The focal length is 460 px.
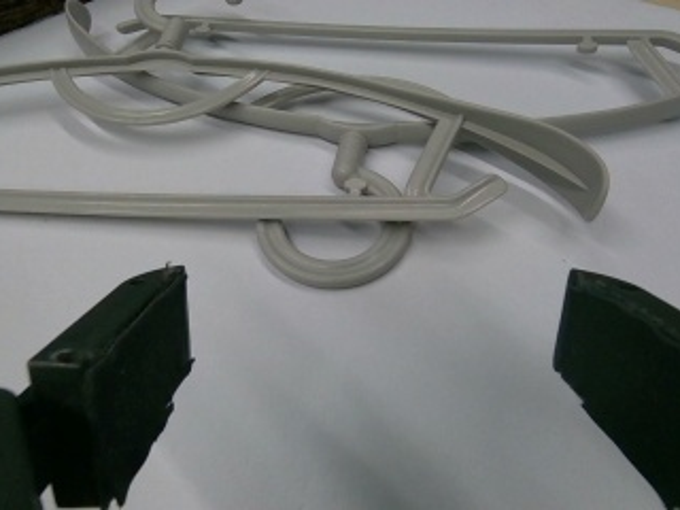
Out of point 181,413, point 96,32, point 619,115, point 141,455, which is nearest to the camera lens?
point 141,455

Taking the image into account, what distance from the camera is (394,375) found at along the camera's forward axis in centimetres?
15.7

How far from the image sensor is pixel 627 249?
0.614ft

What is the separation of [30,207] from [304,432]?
165mm

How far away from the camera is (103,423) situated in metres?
0.062

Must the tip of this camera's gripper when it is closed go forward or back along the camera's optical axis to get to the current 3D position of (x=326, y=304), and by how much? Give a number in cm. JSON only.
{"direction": "forward", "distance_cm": 6.3}

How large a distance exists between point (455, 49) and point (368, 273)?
0.183 metres

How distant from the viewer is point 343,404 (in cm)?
15.2

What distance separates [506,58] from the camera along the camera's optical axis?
280 millimetres

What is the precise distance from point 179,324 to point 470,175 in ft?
0.548

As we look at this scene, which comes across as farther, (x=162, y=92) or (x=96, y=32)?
(x=96, y=32)

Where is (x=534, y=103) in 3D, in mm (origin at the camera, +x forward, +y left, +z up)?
(251, -105, 82)

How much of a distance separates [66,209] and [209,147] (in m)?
0.073

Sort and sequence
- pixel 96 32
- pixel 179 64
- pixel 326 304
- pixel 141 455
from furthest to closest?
pixel 96 32
pixel 179 64
pixel 326 304
pixel 141 455

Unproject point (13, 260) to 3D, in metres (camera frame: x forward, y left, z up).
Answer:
(0.195, 0.141, -0.002)

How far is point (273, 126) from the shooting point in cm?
24.0

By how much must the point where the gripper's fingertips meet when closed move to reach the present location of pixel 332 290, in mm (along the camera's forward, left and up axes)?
(67, 8, -7)

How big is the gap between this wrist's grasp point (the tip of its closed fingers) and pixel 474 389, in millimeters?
68

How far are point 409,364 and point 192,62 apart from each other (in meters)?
0.194

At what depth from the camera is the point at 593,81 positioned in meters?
0.261

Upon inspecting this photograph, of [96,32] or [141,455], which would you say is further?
[96,32]

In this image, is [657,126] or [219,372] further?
[657,126]

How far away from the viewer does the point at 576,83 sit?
10.26 inches

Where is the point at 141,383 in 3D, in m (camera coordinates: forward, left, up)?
(0.072, 0.032, -0.020)

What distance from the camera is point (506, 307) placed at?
0.565 ft

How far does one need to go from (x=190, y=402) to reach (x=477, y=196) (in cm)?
13.0

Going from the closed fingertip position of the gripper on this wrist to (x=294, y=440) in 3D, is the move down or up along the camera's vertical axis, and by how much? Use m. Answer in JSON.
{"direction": "down", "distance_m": 0.052}
